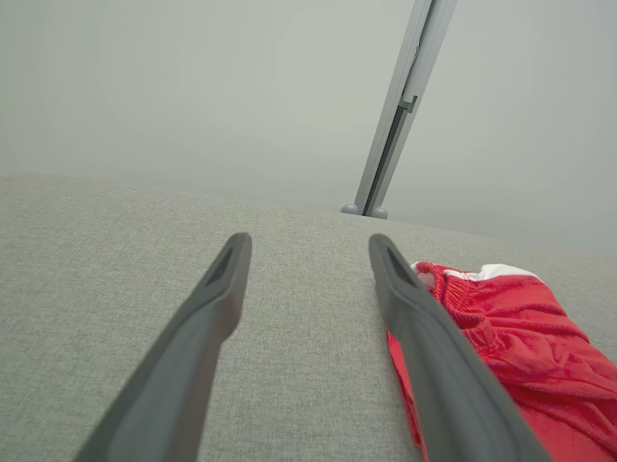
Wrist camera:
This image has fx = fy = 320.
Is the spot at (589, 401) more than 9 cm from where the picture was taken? yes
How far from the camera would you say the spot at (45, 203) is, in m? 0.343
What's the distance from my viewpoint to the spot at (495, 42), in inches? 22.5
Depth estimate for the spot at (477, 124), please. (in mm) 656
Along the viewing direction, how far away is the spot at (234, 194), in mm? 722
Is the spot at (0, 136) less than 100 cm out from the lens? yes
